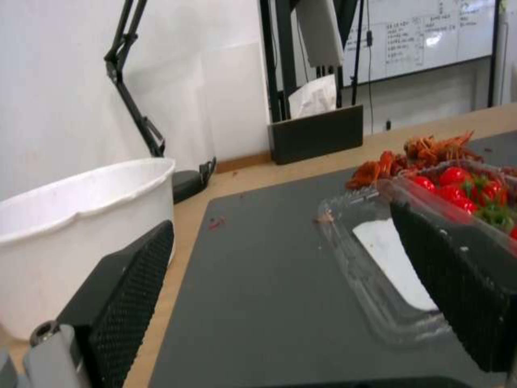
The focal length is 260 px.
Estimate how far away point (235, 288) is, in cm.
27.3
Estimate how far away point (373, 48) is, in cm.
243.8
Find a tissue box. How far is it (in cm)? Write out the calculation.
Position in the image: (299, 139)
Edges: (270, 145), (362, 125)
Apparent span = sqrt((362 - 270)^2 + (145 - 125)^2) = 94 px
Physical span: about 23.8 cm
Depth = focal length * physical span / apparent span = 260 * 23.8 / 94 = 65.8 cm
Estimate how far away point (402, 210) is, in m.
0.113
